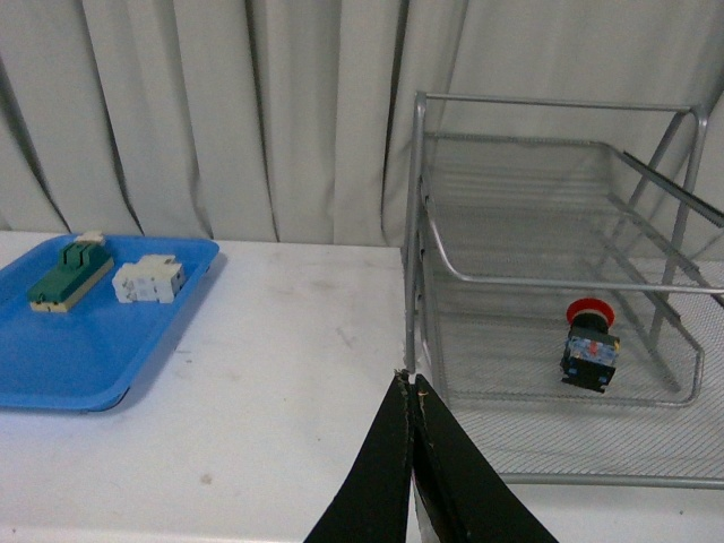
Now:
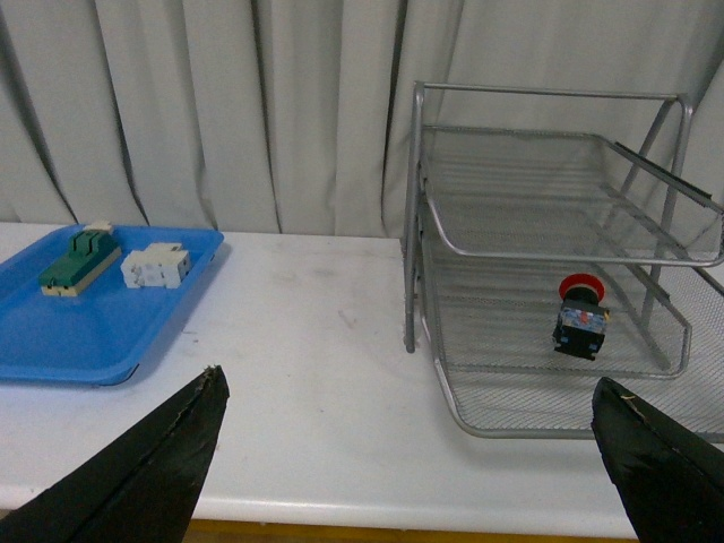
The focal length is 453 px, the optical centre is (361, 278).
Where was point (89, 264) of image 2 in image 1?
[80, 277]
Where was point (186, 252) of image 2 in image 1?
[179, 265]
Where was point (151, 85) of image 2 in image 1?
[142, 91]
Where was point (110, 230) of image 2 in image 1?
[102, 241]
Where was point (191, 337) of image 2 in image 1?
[184, 357]
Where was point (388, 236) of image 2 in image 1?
[388, 246]
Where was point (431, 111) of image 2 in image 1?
[433, 118]
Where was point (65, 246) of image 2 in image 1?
[55, 258]
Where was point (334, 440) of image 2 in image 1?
[331, 472]
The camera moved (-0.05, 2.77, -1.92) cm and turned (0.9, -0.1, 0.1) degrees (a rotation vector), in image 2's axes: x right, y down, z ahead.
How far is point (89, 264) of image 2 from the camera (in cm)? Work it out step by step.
In image 1: (80, 277)
Lens distortion: small
With the camera's turn undone = (80, 277) rotated by (-0.9, 0.1, -0.1) degrees = (81, 285)
Disparity in y = 285 − 264 = 21 px
Pixels from centre = 285 − 278 = 7 px
Depth = (focal length × move down − pixels from centre × move ahead) / disparity = (453 × 2.77 − 7 × (-1.92)) / 21 = (1254.81 − (-13.44)) / 21 = 1268.25 / 21 = 60.4 cm
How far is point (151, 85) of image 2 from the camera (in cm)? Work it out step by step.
In image 1: (142, 91)
Lens distortion: small
With the camera's turn undone = (142, 91) rotated by (-0.9, 0.1, -0.1) degrees = (144, 100)
Disparity in y = 100 − 85 = 15 px
Pixels from centre = 100 − 278 = -178 px
Depth = (focal length × move down − pixels from centre × move ahead) / disparity = (453 × 2.77 − (-178) × (-1.92)) / 15 = (1254.81 − 341.76) / 15 = 913.05 / 15 = 60.9 cm
